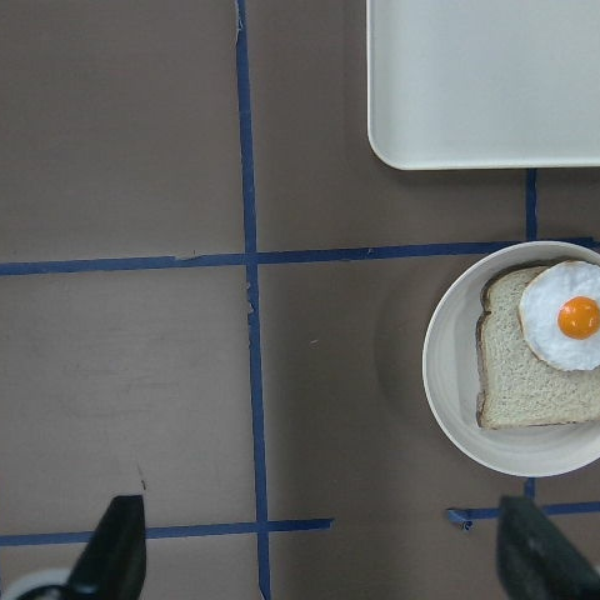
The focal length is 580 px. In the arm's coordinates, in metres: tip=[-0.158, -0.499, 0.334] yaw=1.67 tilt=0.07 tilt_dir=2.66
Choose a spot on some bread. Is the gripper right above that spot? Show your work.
Bread: at (525, 393)
Going straight down, the gripper lands at: (275, 347)
Error right in the picture ≈ 0.210 m
Error up in the picture ≈ -0.042 m
Picture right, in the arm's axes = (cos(yaw), sin(yaw)) = (cos(1.67), sin(1.67)) = (-0.099, 0.995)
Picture up, in the arm's axes = (-sin(yaw), cos(yaw)) = (-0.995, -0.099)
Move = error right * picture right + error up * picture up = 0.210 * (-0.099, 0.995) + (-0.042) * (-0.995, -0.099) = (0.021, 0.213) m
New position = tip + move = (-0.158, -0.499) + (0.021, 0.213) = (-0.137, -0.286) m
Distance to move = sqrt(0.021^2 + 0.213^2) = 0.214 m
Lined up (within 0.02 m)? 0.214 >= 0.02, so no
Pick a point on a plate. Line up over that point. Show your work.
Plate: at (553, 449)
Going straight down, the gripper lands at: (275, 347)
Error right in the picture ≈ 0.239 m
Error up in the picture ≈ -0.094 m
Picture right, in the arm's axes = (cos(yaw), sin(yaw)) = (cos(1.67), sin(1.67)) = (-0.099, 0.995)
Picture up, in the arm's axes = (-sin(yaw), cos(yaw)) = (-0.995, -0.099)
Move = error right * picture right + error up * picture up = 0.239 * (-0.099, 0.995) + (-0.094) * (-0.995, -0.099) = (0.070, 0.247) m
New position = tip + move = (-0.158, -0.499) + (0.070, 0.247) = (-0.088, -0.252) m
Distance to move = sqrt(0.070^2 + 0.247^2) = 0.257 m
Lined up already (within 0.02 m)? 0.257 >= 0.02, so no
